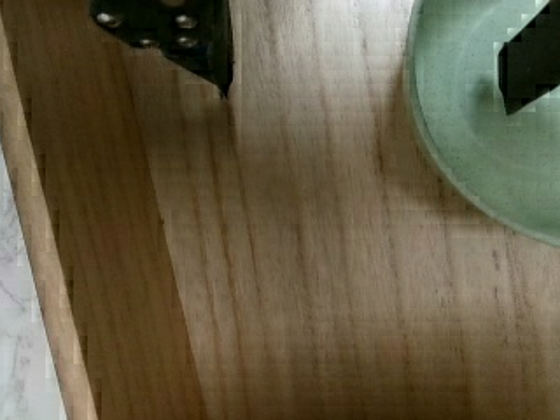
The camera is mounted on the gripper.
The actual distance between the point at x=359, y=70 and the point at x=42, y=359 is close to 206 millimetres.
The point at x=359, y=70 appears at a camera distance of 212 millimetres.
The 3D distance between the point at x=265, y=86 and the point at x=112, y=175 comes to 71 millimetres.
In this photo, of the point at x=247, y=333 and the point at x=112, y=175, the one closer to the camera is the point at x=112, y=175.
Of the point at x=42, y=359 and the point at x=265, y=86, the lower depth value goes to the point at x=265, y=86.
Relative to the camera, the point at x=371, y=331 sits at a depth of 218 millimetres.
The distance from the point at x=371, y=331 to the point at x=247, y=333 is 50 millimetres.
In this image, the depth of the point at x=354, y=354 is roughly 219 millimetres.
